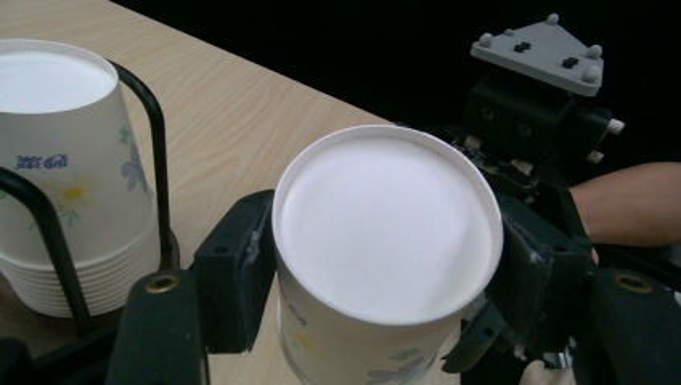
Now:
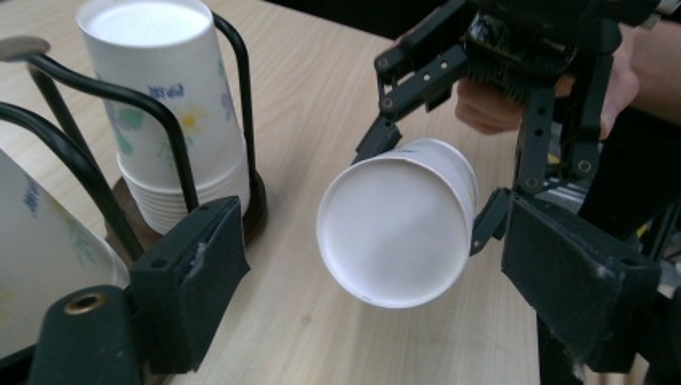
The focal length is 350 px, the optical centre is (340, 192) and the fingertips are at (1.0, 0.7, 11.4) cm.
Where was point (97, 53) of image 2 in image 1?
out of view
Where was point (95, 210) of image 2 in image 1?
out of view
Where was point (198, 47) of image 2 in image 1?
[94, 113]
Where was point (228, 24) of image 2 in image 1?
[143, 85]
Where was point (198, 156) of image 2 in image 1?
[85, 231]
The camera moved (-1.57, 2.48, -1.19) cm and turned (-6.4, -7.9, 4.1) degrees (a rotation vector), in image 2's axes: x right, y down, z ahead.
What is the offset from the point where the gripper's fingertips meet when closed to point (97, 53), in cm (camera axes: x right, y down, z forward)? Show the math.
Same point in image 1: out of view, so can't triangulate
Estimated depth ≈ 14.1 cm
Right of the camera = (x - centre x) · depth / focal length = (97 - 340) · 14.1 / 350 = -9.8 cm
Down from the camera = (y - centre y) · depth / focal length = (53 - 192) · 14.1 / 350 = -5.6 cm
Offset = (right, down, depth) - fingertips = (-9.8, -5.6, 14.1) - (1.0, 0.7, 11.4) = (-10.8, -6.3, 2.7) cm
Would closing now pinch that exact spot? no
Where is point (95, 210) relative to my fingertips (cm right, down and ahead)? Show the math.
Same point in image 1: out of view, so can't triangulate
Estimated depth ≈ 24.5 cm
Right of the camera ≈ -17.4 cm
Down from the camera ≈ 1.3 cm
Offset = (right, down, depth) - fingertips = (-17.4, 1.3, 24.5) - (1.0, 0.7, 11.4) = (-18.4, 0.6, 13.1) cm
Would closing now pinch that exact spot? no
